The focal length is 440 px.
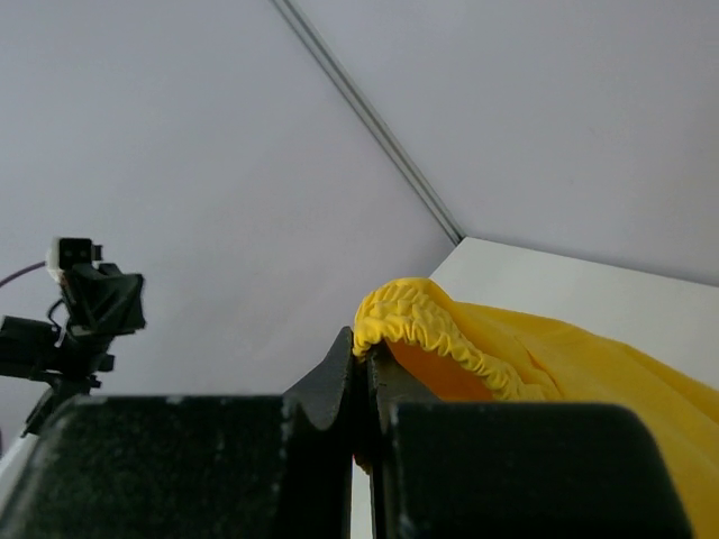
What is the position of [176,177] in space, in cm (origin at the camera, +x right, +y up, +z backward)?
(-34.9, 17.6, -81.3)

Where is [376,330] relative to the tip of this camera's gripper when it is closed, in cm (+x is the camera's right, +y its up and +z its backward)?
(0.5, 0.0, 2.3)

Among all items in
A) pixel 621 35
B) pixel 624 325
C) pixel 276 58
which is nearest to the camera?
pixel 621 35

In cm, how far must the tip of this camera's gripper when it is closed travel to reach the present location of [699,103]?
44.3

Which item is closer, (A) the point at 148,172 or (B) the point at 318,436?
(B) the point at 318,436

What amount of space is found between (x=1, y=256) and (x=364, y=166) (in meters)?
0.683

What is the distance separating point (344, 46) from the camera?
31.08 inches

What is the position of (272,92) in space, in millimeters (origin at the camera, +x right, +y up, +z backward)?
(-180, 351, -852)

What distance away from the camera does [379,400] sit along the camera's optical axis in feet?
0.262

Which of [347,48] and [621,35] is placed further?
[347,48]

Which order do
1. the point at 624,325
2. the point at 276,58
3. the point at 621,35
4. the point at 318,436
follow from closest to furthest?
the point at 318,436
the point at 621,35
the point at 624,325
the point at 276,58

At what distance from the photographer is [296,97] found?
0.875 metres

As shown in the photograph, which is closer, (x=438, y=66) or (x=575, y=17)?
(x=575, y=17)

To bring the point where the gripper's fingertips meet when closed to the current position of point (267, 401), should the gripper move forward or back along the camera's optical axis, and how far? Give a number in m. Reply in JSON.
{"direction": "back", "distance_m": 0.115}

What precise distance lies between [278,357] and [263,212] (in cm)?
32.8

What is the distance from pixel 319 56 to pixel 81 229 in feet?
1.784

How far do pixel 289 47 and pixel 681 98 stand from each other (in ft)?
2.221

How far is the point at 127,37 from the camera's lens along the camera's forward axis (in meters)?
0.721

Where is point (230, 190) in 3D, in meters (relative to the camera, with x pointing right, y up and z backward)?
(-0.263, 0.162, -0.862)

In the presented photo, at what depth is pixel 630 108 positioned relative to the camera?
1.517ft

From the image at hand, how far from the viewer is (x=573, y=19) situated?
16.90 inches

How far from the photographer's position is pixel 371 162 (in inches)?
38.46

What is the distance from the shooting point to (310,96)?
88.6 cm

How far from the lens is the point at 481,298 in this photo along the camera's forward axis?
2.657 ft

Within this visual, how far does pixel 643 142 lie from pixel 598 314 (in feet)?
0.820

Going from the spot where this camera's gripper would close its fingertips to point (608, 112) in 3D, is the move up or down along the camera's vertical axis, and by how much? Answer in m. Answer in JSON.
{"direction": "up", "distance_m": 0.196}
